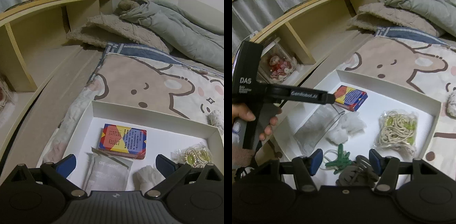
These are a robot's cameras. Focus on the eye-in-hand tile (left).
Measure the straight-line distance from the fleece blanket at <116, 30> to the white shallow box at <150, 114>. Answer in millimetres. Around 430 mm.
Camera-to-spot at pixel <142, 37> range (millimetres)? 494 mm, roughly.
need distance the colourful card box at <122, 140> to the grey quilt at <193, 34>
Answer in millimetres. Somewhere around 724 mm.
